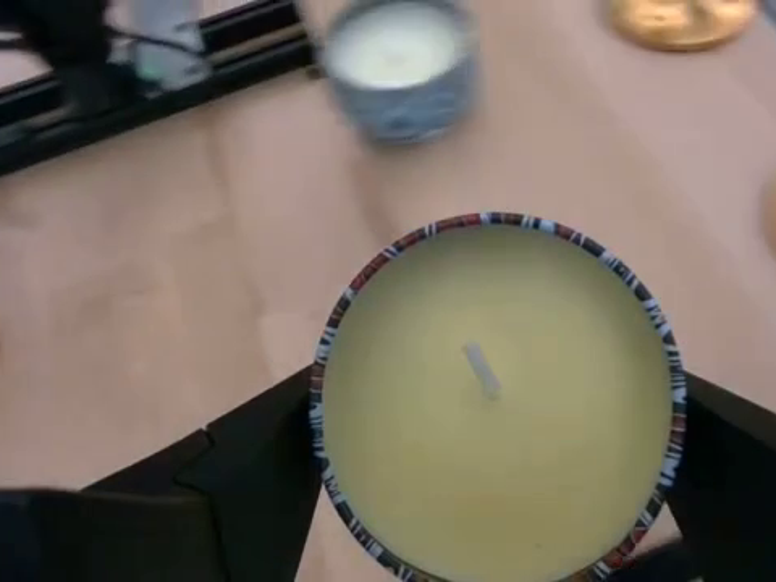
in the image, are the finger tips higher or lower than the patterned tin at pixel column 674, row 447 Higher
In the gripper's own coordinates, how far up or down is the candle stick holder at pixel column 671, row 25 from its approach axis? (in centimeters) Up: 8.7 centimeters
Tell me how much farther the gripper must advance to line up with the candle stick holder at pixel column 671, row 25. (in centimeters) 16.2 centimeters
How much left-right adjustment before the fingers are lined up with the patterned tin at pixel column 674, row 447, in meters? Right: 0.026 meters
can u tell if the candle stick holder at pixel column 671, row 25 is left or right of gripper Right
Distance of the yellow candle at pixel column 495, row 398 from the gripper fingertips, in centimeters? 2.7 centimeters
